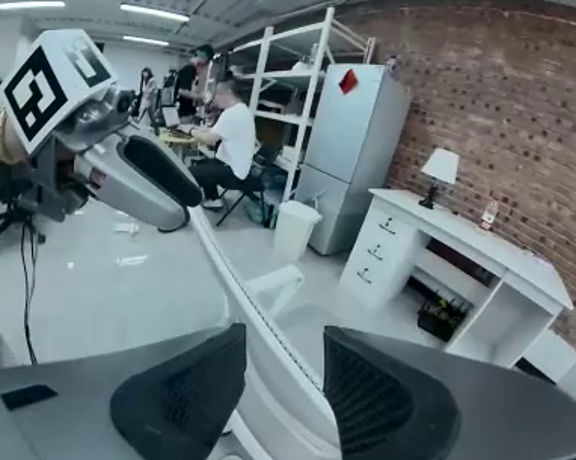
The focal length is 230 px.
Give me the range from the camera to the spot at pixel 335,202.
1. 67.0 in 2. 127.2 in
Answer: 1.
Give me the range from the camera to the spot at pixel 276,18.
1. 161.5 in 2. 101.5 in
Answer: 2.
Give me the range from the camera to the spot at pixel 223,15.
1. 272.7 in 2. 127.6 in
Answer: 2.
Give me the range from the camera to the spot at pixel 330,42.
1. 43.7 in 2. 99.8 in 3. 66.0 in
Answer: 3.
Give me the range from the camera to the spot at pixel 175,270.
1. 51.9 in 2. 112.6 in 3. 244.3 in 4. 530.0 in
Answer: 1.
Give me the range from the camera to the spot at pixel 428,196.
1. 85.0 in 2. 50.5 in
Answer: 2.
